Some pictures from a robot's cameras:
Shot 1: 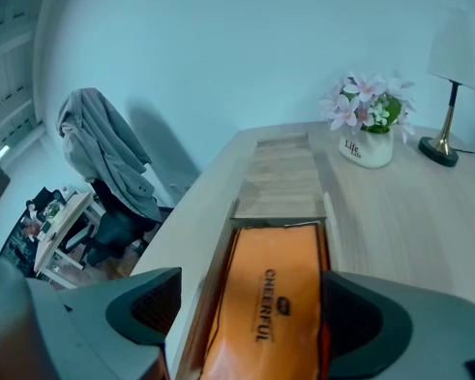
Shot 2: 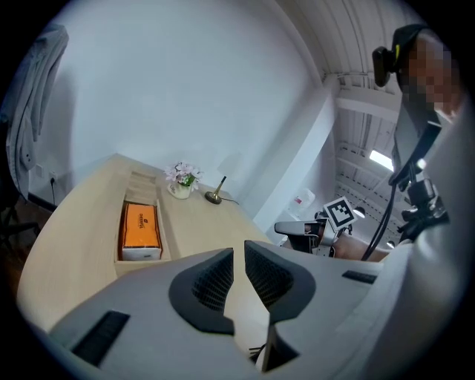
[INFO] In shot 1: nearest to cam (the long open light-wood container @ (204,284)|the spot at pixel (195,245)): the long open light-wood container @ (204,284)
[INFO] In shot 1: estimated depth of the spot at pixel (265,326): 72 mm
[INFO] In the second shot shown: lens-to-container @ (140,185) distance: 341 mm
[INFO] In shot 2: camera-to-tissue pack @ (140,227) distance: 209 mm
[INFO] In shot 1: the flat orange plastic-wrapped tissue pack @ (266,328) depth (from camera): 71 mm
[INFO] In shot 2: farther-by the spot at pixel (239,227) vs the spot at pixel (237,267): 290 mm
